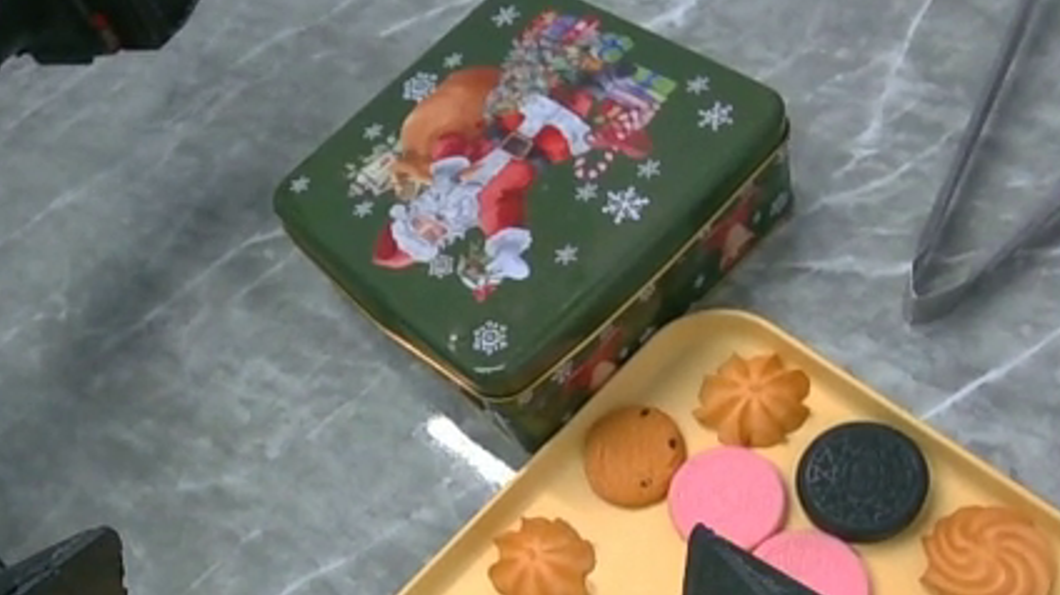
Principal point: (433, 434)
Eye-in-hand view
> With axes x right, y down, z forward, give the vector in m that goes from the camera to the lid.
[0.045, -0.113, 0.412]
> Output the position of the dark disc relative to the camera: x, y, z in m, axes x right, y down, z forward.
[0.161, 0.014, 0.362]
